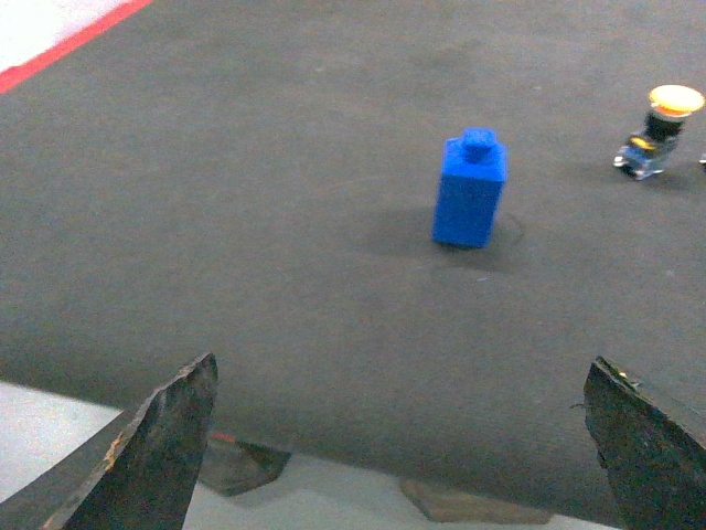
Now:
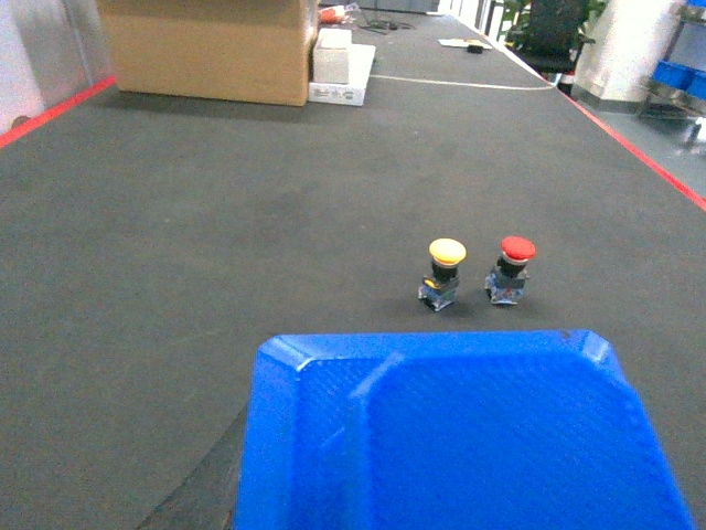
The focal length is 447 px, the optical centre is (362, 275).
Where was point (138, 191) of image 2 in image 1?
[287, 42]
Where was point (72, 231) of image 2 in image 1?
[227, 75]
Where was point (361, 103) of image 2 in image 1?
out of view
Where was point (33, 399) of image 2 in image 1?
[209, 220]
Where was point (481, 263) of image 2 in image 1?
[693, 135]
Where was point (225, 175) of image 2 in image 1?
[376, 29]
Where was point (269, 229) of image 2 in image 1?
[430, 84]
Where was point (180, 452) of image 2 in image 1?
[355, 285]
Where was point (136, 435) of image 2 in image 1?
[310, 264]
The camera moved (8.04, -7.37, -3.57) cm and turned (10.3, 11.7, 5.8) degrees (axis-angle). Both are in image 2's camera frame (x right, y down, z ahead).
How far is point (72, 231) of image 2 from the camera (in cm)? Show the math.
Same point in image 1: (227, 75)
Lens distortion: small
Without the rotation = (227, 75) rotated by (-10.3, -11.7, -5.8) degrees = (115, 171)
Shift in y = 171 − 231 = -60 px
Pixels from centre = 171 − 275 = -104 px
Depth = (focal length × move down − pixels from centre × move ahead) ÷ shift = (447 × (-7.37) − (-104) × (-3.57)) ÷ (-60) = (-3294.39 − 371.28) ÷ (-60) = -3665.67 ÷ (-60) = 61.1 cm
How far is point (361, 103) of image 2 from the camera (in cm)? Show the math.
Same point in image 1: out of view, so can't triangulate
Estimated depth ≈ 112.5 cm
